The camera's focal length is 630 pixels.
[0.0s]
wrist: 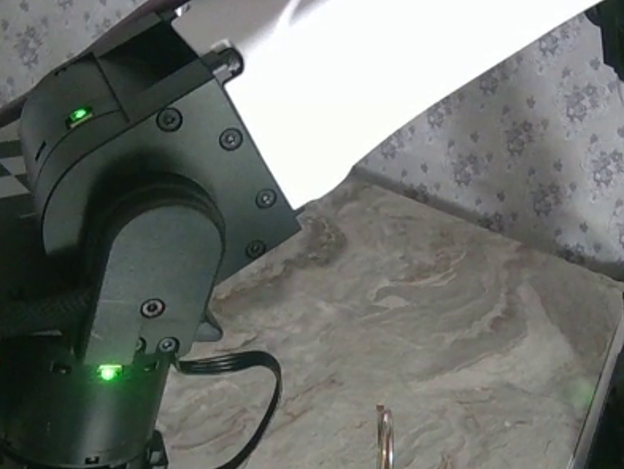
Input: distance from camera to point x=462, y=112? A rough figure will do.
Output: 0.82 metres.
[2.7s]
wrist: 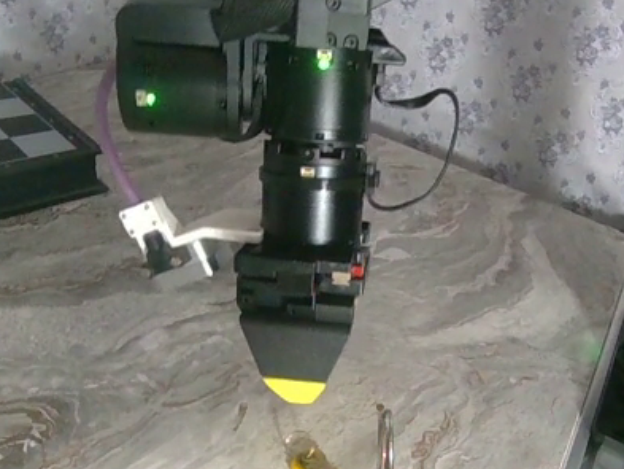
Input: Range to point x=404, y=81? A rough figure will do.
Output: 0.84 metres.
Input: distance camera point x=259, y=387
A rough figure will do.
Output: 0.42 metres.
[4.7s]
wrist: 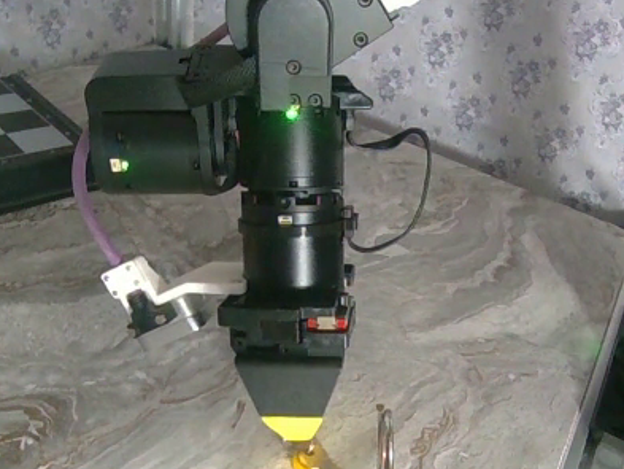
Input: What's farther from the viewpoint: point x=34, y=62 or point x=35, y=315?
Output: Point x=34, y=62.
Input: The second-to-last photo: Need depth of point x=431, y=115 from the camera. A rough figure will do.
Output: 0.84 metres.
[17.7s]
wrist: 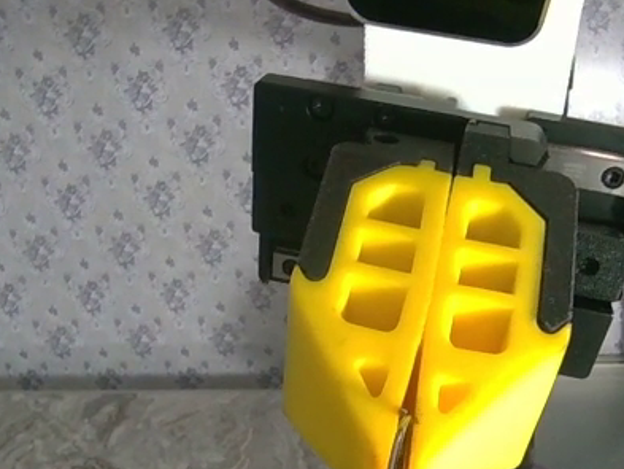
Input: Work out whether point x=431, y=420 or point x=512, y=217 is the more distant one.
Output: Point x=512, y=217.
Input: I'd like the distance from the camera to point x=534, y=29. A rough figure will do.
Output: 0.13 metres.
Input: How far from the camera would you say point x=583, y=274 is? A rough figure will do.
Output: 0.16 metres.
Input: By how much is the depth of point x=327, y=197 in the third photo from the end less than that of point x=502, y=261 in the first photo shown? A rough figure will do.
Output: 0.39 metres.
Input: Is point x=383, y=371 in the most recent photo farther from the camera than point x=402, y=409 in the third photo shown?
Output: No.
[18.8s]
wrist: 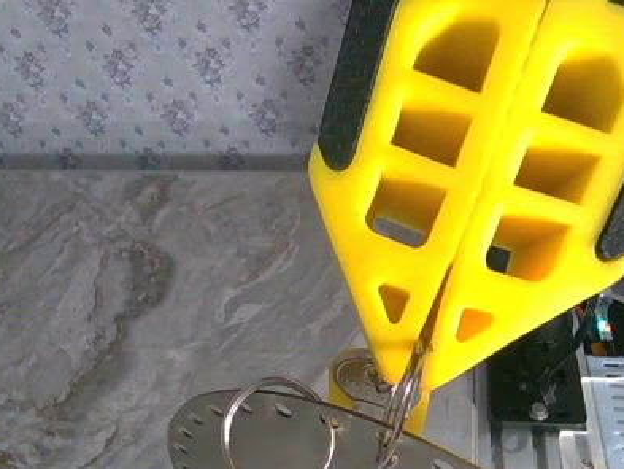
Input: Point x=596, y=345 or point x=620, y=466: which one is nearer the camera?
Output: Point x=620, y=466.
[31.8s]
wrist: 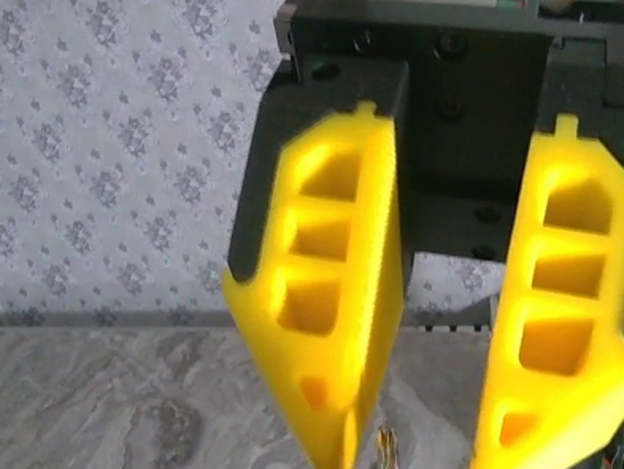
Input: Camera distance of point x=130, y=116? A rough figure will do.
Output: 0.78 metres.
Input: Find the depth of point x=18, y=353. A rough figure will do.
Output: 0.79 metres.
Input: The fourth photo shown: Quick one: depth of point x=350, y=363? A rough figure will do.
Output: 0.10 metres.
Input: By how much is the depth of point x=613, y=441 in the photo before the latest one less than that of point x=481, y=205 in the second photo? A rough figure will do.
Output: 0.27 metres.
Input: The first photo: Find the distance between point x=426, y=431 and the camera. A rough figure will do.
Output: 0.46 metres.
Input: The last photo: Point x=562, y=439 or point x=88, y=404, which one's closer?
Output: Point x=562, y=439.
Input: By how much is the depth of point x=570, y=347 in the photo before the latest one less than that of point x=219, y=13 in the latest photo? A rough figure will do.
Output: 0.23 metres.
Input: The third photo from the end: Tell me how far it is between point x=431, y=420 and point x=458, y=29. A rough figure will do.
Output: 0.09 metres.
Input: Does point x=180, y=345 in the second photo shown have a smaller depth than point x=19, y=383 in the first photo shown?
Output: No.
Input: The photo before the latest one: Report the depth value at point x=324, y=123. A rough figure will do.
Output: 0.09 metres.
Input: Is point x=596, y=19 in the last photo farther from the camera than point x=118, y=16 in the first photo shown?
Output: No.
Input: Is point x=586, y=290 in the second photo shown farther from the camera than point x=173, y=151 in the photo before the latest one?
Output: No.
